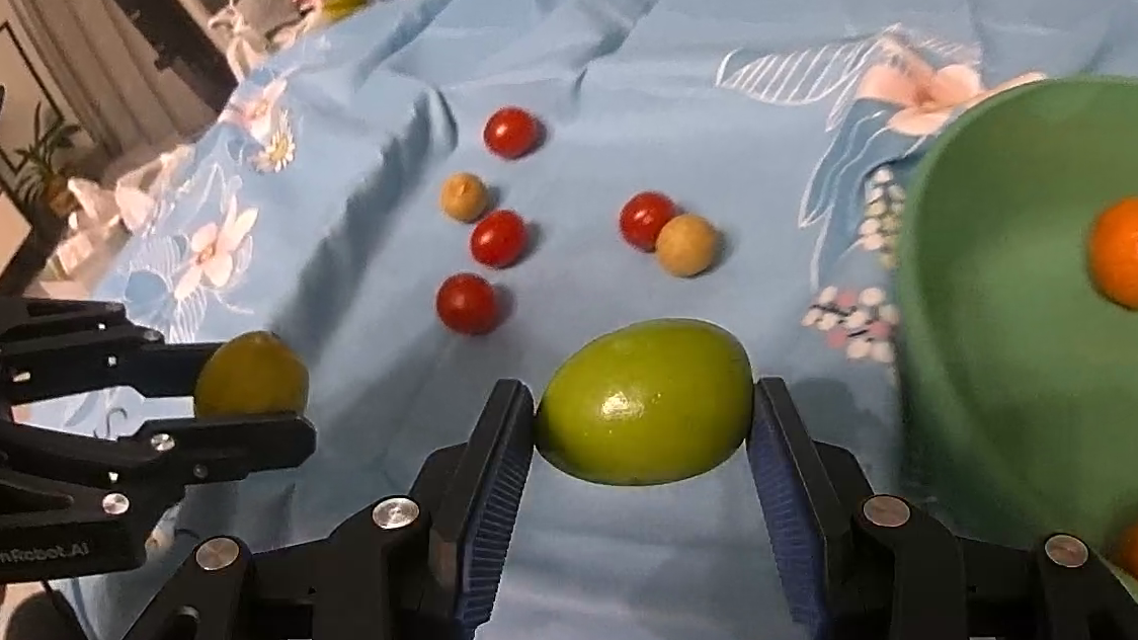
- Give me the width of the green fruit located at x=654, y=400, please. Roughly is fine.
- About 4 cm.
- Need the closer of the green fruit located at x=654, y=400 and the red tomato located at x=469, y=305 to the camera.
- Looks like the green fruit.
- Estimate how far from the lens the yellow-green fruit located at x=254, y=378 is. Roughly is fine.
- Maybe 15 cm.
